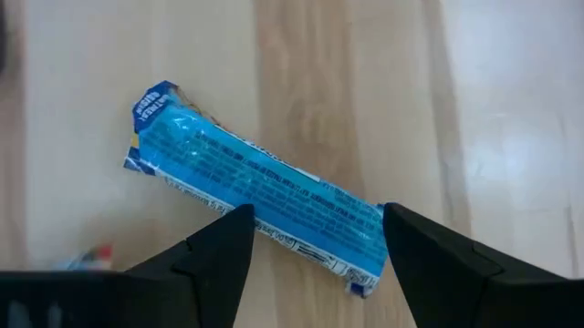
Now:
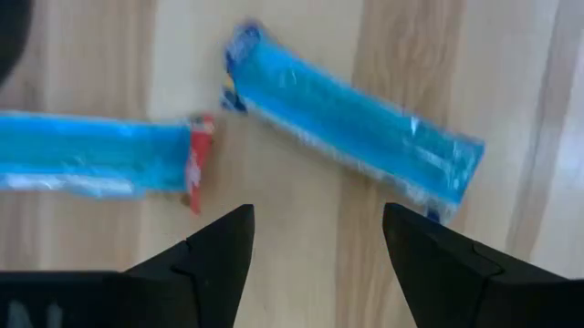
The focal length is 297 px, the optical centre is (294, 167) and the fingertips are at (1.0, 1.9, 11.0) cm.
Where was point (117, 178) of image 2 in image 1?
out of view
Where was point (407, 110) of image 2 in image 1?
[322, 179]
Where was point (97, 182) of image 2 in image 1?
out of view
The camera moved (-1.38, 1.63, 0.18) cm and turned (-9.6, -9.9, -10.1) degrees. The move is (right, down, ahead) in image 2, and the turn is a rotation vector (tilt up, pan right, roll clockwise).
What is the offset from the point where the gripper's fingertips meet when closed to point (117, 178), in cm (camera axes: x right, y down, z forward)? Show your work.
Same point in image 1: out of view, so can't triangulate
Depth ≈ 11.5 cm
Right of the camera = (x - centre x) * depth / focal length = (117 - 294) * 11.5 / 297 = -6.9 cm
Down from the camera = (y - centre y) * depth / focal length = (178 - 167) * 11.5 / 297 = 0.4 cm
Offset = (right, down, depth) - fingertips = (-6.9, 0.4, 11.5) - (1.0, 1.9, 11.0) = (-7.9, -1.5, 0.5) cm
Would closing now pinch that exact spot? no
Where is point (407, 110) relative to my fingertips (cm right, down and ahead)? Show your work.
Same point in image 1: (322, 179)
Lens distortion: small
With the camera's turn undone = (322, 179) rotated by (9.6, 9.9, 10.1) degrees = (377, 138)
Disparity in x = 377 - 407 = -30 px
Pixels from centre = 377 - 294 = 83 px
Depth = (focal length * move right - pixels from centre * move ahead) / disparity = (297 * (-1.38) - 83 * 0.18) / (-30) = (-409.86 - 14.94) / (-30) = -424.8 / (-30) = 14.2 cm
Right of the camera = (x - centre x) * depth / focal length = (407 - 294) * 14.2 / 297 = 5.4 cm
Down from the camera = (y - centre y) * depth / focal length = (110 - 167) * 14.2 / 297 = -2.7 cm
Offset = (right, down, depth) - fingertips = (5.4, -2.7, 14.2) - (1.0, 1.9, 11.0) = (4.4, -4.6, 3.2) cm
Would closing now pinch that exact spot? no
